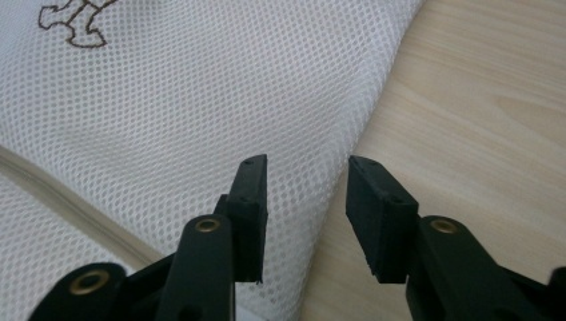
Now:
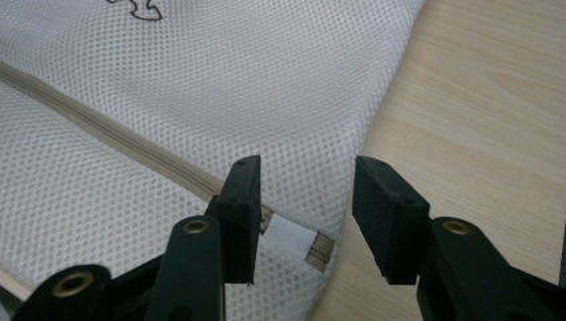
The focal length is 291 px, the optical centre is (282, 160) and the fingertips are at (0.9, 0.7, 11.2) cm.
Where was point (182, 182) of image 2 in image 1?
[118, 251]
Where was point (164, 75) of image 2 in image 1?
[109, 114]
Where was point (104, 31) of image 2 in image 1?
[37, 66]
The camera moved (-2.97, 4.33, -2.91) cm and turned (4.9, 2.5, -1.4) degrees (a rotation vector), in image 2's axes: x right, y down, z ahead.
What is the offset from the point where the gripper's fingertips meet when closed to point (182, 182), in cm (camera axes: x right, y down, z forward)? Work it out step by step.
In image 1: (118, 251)
Lens distortion: small
Without the rotation = (118, 251) rotated by (-4.9, -2.5, 1.4) degrees = (93, 278)
Parallax in y = 278 - 182 = 96 px
Pixels from centre = 278 - 160 = 118 px
Depth = (focal length · move down - pixels from centre · move ahead) / parallax = (291 · 4.33 - 118 · (-2.91)) / 96 = (1260.03 - (-343.38)) / 96 = 1603.41 / 96 = 16.7 cm
Right of the camera = (x - centre x) · depth / focal length = (182 - 282) · 16.7 / 291 = -5.7 cm
Down from the camera = (y - centre y) · depth / focal length = (182 - 160) · 16.7 / 291 = 1.3 cm
Offset = (right, down, depth) - fingertips = (-5.7, 1.3, 16.7) - (0.9, 0.7, 11.2) = (-6.6, 0.6, 5.5) cm
If I closed now, would that point be between the fingertips? no
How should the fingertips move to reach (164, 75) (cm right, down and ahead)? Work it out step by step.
In image 1: (109, 114)
Lens distortion: small
Without the rotation = (109, 114) rotated by (-4.9, -2.5, 1.4) degrees = (94, 134)
Parallax in x = 94 - 164 = -70 px
Pixels from centre = 94 - 282 = -188 px
Depth = (focal length · move right - pixels from centre · move ahead) / parallax = (291 · (-2.97) - (-188) · (-2.91)) / (-70) = (-864.27 - 547.08) / (-70) = -1411.35 / (-70) = 20.2 cm
Right of the camera = (x - centre x) · depth / focal length = (164 - 282) · 20.2 / 291 = -8.2 cm
Down from the camera = (y - centre y) · depth / focal length = (75 - 160) · 20.2 / 291 = -5.9 cm
Offset = (right, down, depth) - fingertips = (-8.2, -5.9, 20.2) - (0.9, 0.7, 11.2) = (-9.1, -6.6, 9.0) cm
If I closed now, would that point be between the fingertips? no
